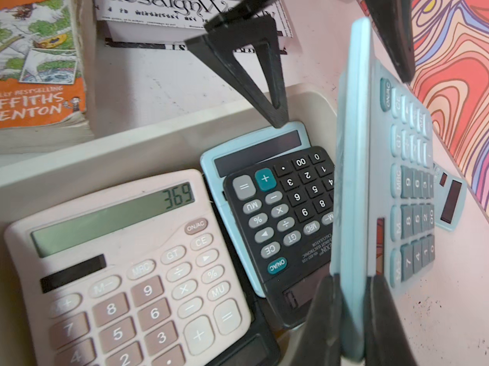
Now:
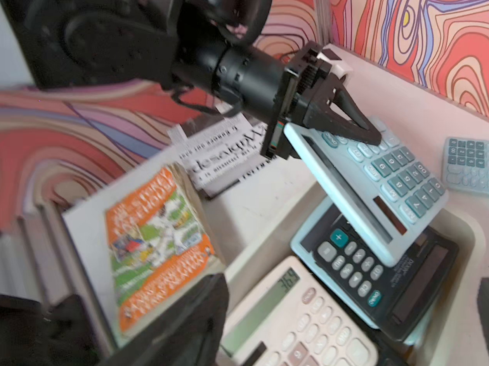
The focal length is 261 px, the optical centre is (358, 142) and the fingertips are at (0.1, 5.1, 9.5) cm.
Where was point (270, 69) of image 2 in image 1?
out of view
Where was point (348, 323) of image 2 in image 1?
[230, 278]
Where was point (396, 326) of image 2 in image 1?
[290, 309]
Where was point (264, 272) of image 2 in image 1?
[148, 171]
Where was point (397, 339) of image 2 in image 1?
[285, 322]
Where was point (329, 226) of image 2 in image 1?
[259, 160]
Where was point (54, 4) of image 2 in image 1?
out of view
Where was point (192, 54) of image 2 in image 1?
out of view
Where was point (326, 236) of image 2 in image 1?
[251, 170]
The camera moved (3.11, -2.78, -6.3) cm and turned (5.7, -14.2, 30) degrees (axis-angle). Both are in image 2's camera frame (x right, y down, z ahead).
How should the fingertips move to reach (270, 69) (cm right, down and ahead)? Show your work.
In image 1: out of view, so can't triangulate
Estimated depth ≈ 22.8 cm
Right of the camera ≈ -7.6 cm
Down from the camera ≈ -5.9 cm
From the fingertips = (right, down, depth) − fingertips = (-7.6, -5.9, 22.8) − (0.1, 5.1, 9.5) = (-7.7, -11.0, 13.3) cm
Would the fingertips close on that exact spot? no
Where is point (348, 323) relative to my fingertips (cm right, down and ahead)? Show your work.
In image 1: (230, 278)
Lens distortion: small, but non-square pixels can throw off triangulation
Estimated depth ≈ 29.2 cm
Right of the camera ≈ -1.1 cm
Down from the camera ≈ 18.9 cm
From the fingertips = (right, down, depth) − fingertips = (-1.1, 18.9, 29.2) − (0.1, 5.1, 9.5) = (-1.2, 13.8, 19.7) cm
Would the fingertips close on that exact spot? no
